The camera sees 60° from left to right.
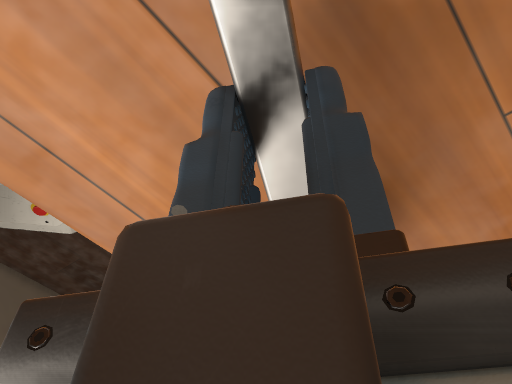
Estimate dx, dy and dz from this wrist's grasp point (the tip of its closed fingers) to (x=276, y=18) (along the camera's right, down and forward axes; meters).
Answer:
(-0.002, -0.020, -0.032)

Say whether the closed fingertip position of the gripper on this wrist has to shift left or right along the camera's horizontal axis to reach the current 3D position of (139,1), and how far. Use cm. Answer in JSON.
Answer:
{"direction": "left", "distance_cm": 5.6}

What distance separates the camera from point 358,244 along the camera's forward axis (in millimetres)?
86

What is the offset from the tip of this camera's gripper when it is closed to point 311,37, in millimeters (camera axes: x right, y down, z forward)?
(17, -39, 38)

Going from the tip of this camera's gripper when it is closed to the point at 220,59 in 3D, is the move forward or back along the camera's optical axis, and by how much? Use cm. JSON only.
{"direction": "forward", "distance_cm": 4.6}

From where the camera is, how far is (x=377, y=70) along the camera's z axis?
204mm

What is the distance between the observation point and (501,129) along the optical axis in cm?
22.5

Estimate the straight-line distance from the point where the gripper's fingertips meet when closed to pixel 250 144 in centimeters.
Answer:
1.5

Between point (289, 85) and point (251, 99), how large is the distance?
0.013 metres

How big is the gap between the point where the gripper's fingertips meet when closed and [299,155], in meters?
0.017

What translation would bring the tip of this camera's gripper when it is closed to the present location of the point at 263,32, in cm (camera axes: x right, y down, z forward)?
(-0.6, -1.7, -2.9)

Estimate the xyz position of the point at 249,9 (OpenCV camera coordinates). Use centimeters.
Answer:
(-0.2, -5.0, 12.2)

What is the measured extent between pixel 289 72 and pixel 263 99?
12 mm

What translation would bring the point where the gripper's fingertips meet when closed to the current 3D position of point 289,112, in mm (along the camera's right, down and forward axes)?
(3, 2, -11)

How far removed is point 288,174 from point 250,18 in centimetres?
5.9

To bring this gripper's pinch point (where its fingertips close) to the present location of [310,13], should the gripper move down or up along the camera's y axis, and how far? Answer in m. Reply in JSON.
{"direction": "up", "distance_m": 0.047}

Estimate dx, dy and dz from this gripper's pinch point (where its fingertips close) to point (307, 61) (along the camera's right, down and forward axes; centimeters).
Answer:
(1.6, -3.1, 4.6)

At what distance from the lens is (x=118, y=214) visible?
27.3 centimetres

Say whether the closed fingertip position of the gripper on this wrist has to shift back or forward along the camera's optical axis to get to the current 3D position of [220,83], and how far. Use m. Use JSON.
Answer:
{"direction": "forward", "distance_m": 0.054}

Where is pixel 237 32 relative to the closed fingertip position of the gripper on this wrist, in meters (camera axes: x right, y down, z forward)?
(-0.013, -0.017, -0.029)
